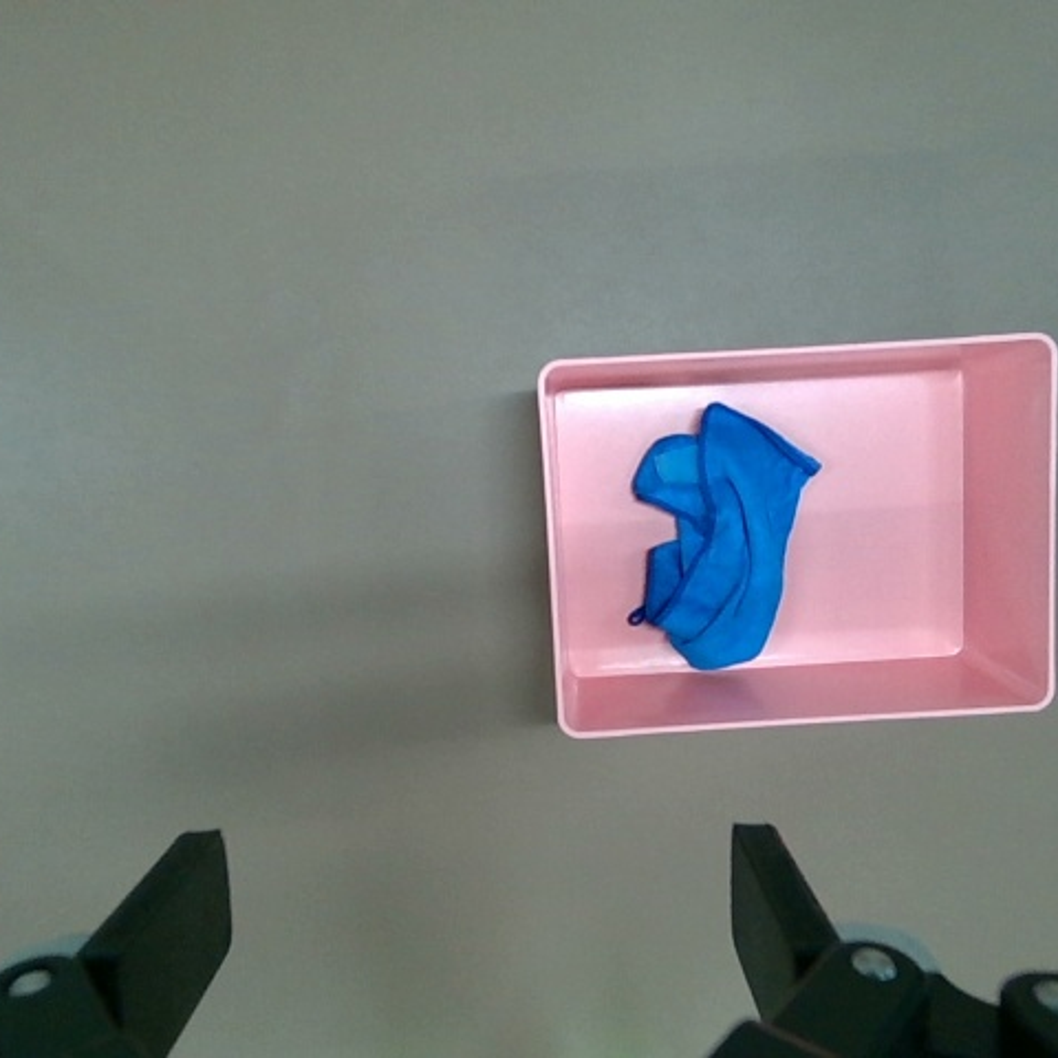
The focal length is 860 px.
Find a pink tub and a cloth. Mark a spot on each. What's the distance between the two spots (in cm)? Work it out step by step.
Pink tub: at (1017, 530), depth ≈ 56.7 cm
Cloth: at (719, 552), depth ≈ 60.5 cm
Gap across the image ≈ 19.3 cm
Depth gap = 60.5 − 56.7 = 3.8 cm
Total distance = √(gap across the image² + depth gap²) = √(19.3² + 3.8²) = 19.7 cm
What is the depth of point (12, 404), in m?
0.628
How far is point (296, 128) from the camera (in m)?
0.602
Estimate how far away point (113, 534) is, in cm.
63.9
